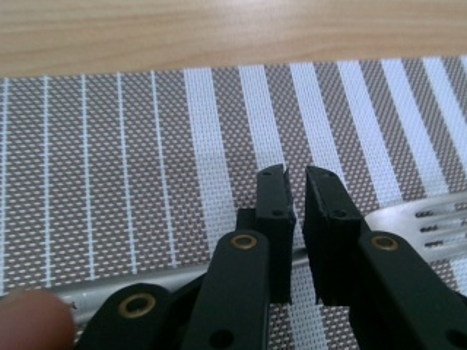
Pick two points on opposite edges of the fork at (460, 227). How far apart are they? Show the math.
Physical span ≈ 2.4 cm
Endpoints: (453, 194), (465, 252)
Span in pixels = sqrt((465 - 453)^2 + (252 - 194)^2) = 59 px
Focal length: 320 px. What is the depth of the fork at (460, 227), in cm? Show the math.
Depth = focal length * physical span / span in pixels = 320 * 2.4 / 59 = 13.0 cm
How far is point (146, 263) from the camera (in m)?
0.105
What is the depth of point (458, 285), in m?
0.122
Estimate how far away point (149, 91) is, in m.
0.124
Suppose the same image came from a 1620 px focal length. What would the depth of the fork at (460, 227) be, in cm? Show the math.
Depth = focal length * physical span / span in pixels = 1620 * 2.4 / 59 = 65.9 cm
